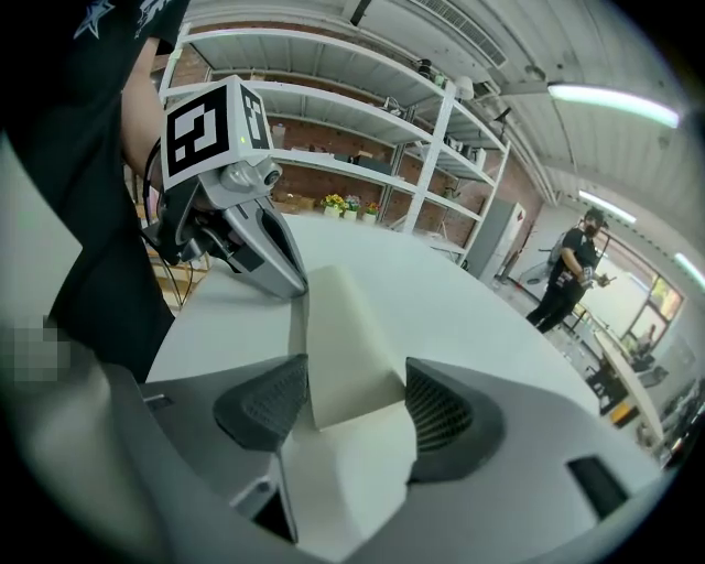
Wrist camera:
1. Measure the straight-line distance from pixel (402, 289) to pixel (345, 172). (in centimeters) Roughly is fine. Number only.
166
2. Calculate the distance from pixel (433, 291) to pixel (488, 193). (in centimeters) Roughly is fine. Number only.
324
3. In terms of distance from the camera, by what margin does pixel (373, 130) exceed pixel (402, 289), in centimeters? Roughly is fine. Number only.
92
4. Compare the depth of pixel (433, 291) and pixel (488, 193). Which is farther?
pixel (488, 193)
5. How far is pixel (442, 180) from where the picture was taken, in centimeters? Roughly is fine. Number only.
188
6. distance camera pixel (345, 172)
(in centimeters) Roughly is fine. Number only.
152
